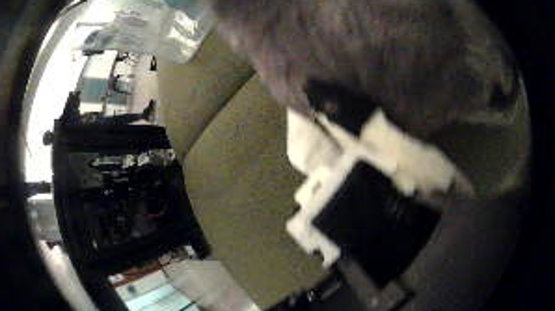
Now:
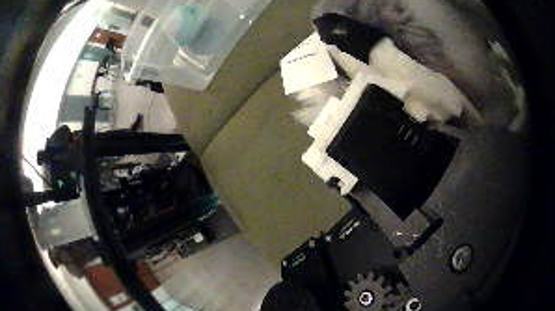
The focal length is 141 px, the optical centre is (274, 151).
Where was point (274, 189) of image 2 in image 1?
[289, 258]
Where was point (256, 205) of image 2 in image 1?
[252, 266]
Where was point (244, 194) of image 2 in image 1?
[235, 244]
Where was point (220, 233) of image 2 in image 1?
[213, 251]
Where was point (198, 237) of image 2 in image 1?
[189, 250]
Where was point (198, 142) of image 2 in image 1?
[178, 141]
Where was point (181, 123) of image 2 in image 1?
[164, 111]
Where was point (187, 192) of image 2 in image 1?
[178, 196]
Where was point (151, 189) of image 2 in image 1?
[141, 185]
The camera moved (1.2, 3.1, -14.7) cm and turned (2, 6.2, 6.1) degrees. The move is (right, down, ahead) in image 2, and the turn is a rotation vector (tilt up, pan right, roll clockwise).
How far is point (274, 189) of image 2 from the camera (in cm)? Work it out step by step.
Match in image 1: (289, 258)
Lens distortion: too large to triangulate
Depth ≈ 25.5 cm
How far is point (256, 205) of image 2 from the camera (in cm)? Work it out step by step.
Match in image 1: (252, 266)
Lens distortion: too large to triangulate
Depth ≈ 27.4 cm
